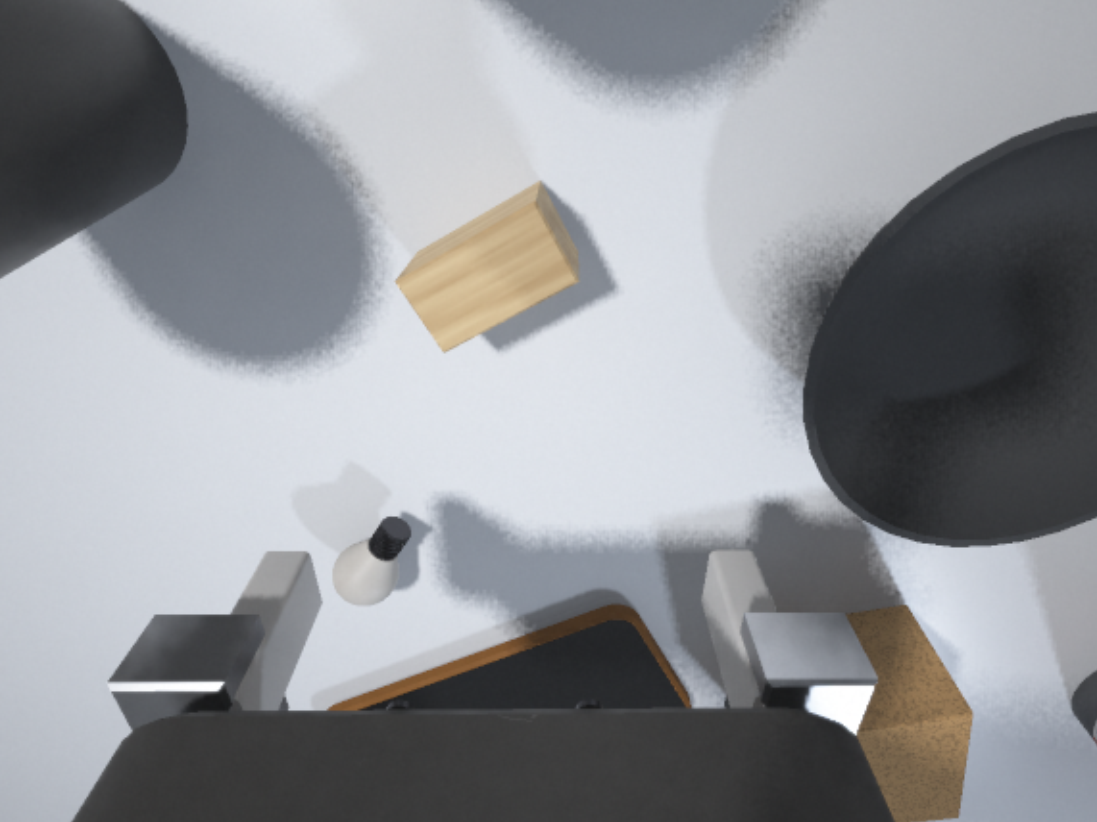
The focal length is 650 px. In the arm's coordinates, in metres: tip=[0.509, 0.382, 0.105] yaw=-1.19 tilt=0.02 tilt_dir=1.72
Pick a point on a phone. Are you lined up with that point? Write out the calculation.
Phone: at (548, 671)
Spot straight below the gripper: (527, 438)
Error right in the image ~ 0.008 m
Error up in the image ~ -0.112 m
Image right, in the arm's axes = (cos(yaw), sin(yaw)) = (cos(-1.19), sin(-1.19)) = (0.372, -0.928)
Image up, in the arm's axes = (-sin(yaw), cos(yaw)) = (0.928, 0.372)
Move = error right * image right + error up * image up = 0.008 * (0.372, -0.928) + (-0.112) * (0.928, 0.372) = (-0.101, -0.049) m
New position = tip + move = (0.509, 0.382) + (-0.101, -0.049) = (0.408, 0.333) m
Length of the move = sqrt((-0.101)**2 + (-0.049)**2) = 0.112 m
Lined up (within 0.02 m)? 0.112 >= 0.02, so no
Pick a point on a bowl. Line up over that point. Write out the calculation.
Bowl: at (1044, 331)
Spot straight below the gripper: (527, 438)
Error right in the image ~ 0.164 m
Error up in the image ~ 0.043 m
Image right, in the arm's axes = (cos(yaw), sin(yaw)) = (cos(-1.19), sin(-1.19)) = (0.372, -0.928)
Image up, in the arm's axes = (-sin(yaw), cos(yaw)) = (0.928, 0.372)
Move = error right * image right + error up * image up = 0.164 * (0.372, -0.928) + 0.043 * (0.928, 0.372) = (0.101, -0.136) m
New position = tip + move = (0.509, 0.382) + (0.101, -0.136) = (0.610, 0.246) m
Length of the move = sqrt(0.101**2 + (-0.136)**2) = 0.169 m
Lined up before moving (within 0.02 m)? 0.169 >= 0.02, so no
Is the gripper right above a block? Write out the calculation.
Block: at (490, 267)
Spot straight below the gripper: (527, 438)
Error right in the image ~ -0.006 m
Error up in the image ~ 0.068 m
Image right, in the arm's axes = (cos(yaw), sin(yaw)) = (cos(-1.19), sin(-1.19)) = (0.372, -0.928)
Image up, in the arm's axes = (-sin(yaw), cos(yaw)) = (0.928, 0.372)
Move = error right * image right + error up * image up = -0.006 * (0.372, -0.928) + 0.068 * (0.928, 0.372) = (0.061, 0.031) m
New position = tip + move = (0.509, 0.382) + (0.061, 0.031) = (0.570, 0.413) m
Length of the move = sqrt(0.061**2 + 0.031**2) = 0.068 m
Lined up (within 0.02 m)? 0.068 >= 0.02, so no
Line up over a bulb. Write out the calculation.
Bulb: at (371, 565)
Spot straight below the gripper: (527, 438)
Error right in the image ~ -0.056 m
Error up in the image ~ -0.043 m
Image right, in the arm's axes = (cos(yaw), sin(yaw)) = (cos(-1.19), sin(-1.19)) = (0.372, -0.928)
Image up, in the arm's axes = (-sin(yaw), cos(yaw)) = (0.928, 0.372)
Move = error right * image right + error up * image up = -0.056 * (0.372, -0.928) + (-0.043) * (0.928, 0.372) = (-0.061, 0.036) m
New position = tip + move = (0.509, 0.382) + (-0.061, 0.036) = (0.448, 0.418) m
Length of the move = sqrt((-0.061)**2 + 0.036**2) = 0.071 m
Lined up before moving (within 0.02 m)? 0.071 >= 0.02, so no
